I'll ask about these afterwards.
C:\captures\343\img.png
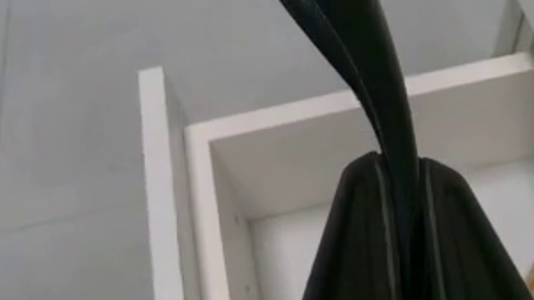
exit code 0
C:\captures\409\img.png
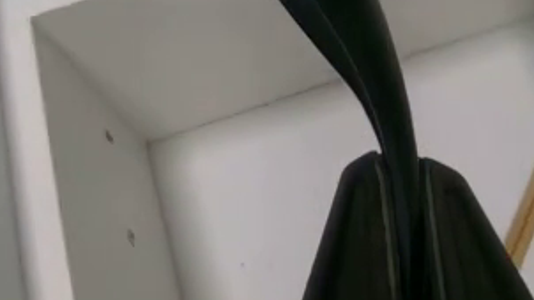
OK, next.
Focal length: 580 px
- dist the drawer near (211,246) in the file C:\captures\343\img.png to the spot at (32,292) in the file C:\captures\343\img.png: 0.738 metres.
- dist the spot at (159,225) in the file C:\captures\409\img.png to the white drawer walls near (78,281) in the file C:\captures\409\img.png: 0.131 metres.
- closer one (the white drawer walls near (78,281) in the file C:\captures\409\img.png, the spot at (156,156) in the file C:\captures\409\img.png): The white drawer walls near (78,281) in the file C:\captures\409\img.png.
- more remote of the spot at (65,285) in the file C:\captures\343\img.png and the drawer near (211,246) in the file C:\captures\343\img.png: The spot at (65,285) in the file C:\captures\343\img.png.
